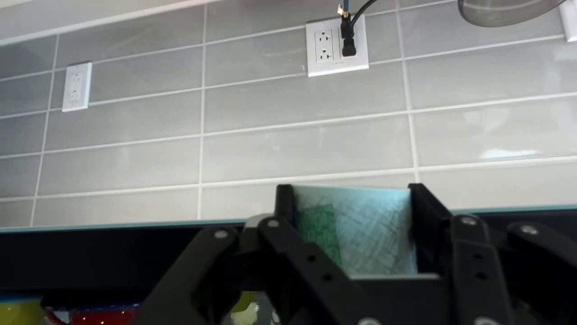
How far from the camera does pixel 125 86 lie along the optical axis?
746 millimetres

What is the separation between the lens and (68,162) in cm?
73.4

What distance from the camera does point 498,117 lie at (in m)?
0.555

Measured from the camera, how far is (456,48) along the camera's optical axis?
1.957ft

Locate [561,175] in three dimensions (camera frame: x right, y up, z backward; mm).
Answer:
(422, -17, -515)

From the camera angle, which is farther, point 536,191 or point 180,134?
point 180,134

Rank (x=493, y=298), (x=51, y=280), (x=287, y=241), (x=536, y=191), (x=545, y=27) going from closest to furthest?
(x=493, y=298)
(x=287, y=241)
(x=51, y=280)
(x=536, y=191)
(x=545, y=27)

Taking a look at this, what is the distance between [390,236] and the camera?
14.2 cm

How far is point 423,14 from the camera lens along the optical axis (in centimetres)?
62.5

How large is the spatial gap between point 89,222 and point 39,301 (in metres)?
0.407

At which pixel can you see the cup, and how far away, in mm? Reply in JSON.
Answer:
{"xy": [374, 234], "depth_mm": 140}

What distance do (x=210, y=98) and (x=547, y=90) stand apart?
60.8 centimetres

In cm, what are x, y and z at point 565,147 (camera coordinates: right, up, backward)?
(43.3, 2.7, -52.3)

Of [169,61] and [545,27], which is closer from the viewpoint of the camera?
[545,27]

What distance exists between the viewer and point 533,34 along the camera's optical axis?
572mm

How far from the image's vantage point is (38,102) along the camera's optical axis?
79.4cm

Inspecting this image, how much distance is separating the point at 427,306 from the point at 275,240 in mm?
49

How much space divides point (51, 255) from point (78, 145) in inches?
20.90
